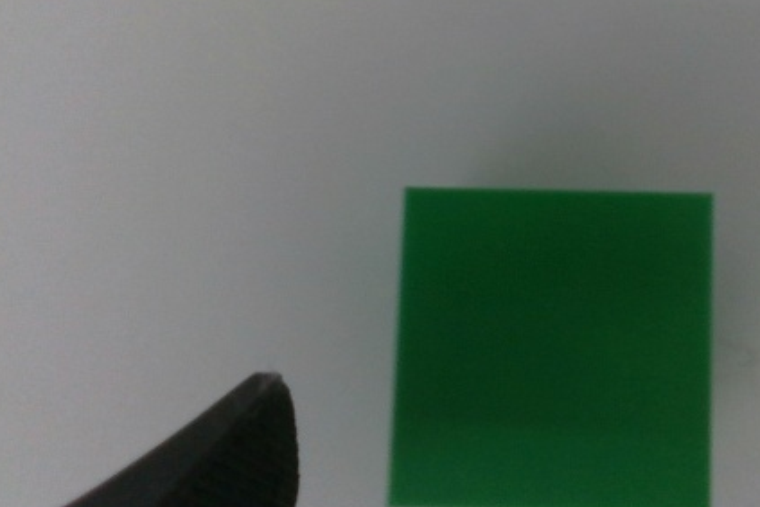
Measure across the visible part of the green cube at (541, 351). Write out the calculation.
Physical size ≈ 5.3 cm
Edge pixels: (400, 348), (709, 355)
Apparent size = √((709 - 400)² + (355 - 348)²) = 309 px
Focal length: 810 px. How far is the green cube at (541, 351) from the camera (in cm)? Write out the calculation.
Distance = focal length · physical size / apparent size = 810 · 5.3 / 309 = 13.9 cm
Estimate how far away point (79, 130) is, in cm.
17.7
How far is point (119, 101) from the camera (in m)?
0.178
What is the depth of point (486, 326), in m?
0.135
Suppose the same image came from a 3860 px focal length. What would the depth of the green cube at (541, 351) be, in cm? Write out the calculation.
Distance = focal length · physical size / apparent size = 3860 · 5.3 / 309 = 66.2 cm
